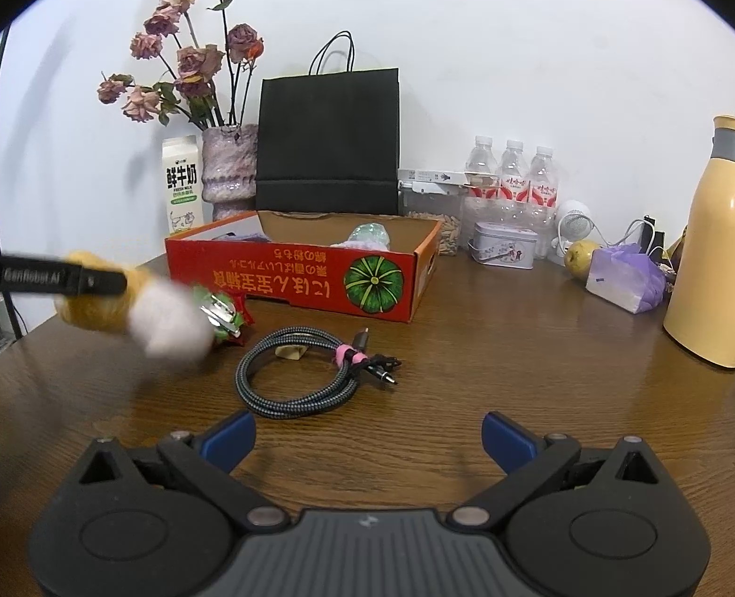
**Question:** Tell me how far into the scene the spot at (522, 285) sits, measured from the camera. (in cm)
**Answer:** 47.6cm

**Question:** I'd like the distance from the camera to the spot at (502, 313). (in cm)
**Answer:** 37.7cm

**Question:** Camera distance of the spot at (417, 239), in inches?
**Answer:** 21.1in

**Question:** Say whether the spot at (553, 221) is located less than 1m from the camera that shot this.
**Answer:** yep

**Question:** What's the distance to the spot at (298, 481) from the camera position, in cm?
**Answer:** 16.3cm

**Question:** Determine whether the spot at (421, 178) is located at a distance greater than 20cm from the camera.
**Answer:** yep

